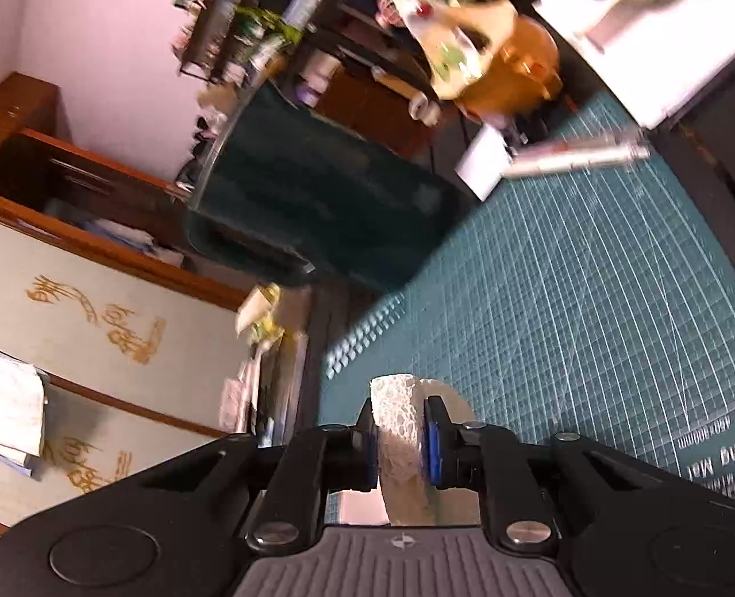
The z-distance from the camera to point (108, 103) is 220.8 cm.
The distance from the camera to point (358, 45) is 167.3 cm.
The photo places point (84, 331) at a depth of 168.6 cm.
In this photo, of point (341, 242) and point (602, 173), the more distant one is point (341, 242).
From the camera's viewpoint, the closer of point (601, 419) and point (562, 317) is point (601, 419).
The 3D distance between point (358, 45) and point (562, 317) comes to 183.7 cm.
